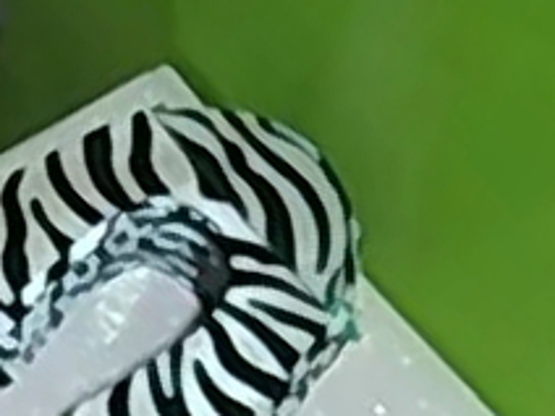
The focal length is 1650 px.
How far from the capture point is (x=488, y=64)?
25.53 inches

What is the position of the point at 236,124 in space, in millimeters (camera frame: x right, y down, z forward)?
(-18, -37, 724)

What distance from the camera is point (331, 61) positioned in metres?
0.72

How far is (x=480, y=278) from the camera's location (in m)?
0.70

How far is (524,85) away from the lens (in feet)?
2.10

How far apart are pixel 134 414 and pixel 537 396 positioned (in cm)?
16.8

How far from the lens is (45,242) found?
69.0 centimetres

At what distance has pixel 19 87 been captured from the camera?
3.083 feet

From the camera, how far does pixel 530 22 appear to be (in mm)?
622

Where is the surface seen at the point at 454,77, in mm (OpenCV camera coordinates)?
(69, -52, 666)

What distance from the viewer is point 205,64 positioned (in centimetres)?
80.5

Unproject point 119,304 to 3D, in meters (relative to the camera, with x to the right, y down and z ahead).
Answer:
(-0.070, 0.043, 0.726)

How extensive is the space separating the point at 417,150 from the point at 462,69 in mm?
54

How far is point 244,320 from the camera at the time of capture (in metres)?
0.69

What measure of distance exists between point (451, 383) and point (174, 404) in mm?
140
